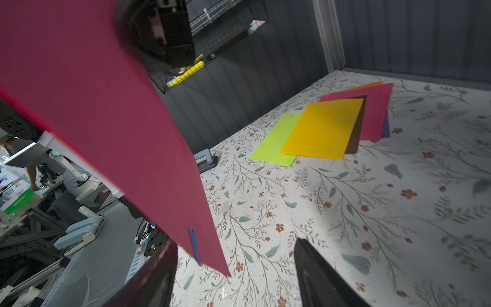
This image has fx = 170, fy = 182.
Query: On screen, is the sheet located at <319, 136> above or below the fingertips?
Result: In the image, the sheet located at <319, 136> is above the fingertips.
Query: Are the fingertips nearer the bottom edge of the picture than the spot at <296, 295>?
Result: No.
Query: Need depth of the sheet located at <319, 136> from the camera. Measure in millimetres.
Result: Approximately 434 millimeters.
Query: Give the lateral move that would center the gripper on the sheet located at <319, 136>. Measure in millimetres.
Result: 204 millimeters to the right, more or less.
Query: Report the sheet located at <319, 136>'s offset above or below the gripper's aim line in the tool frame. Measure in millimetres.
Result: It's 77 millimeters down in the gripper's frame.
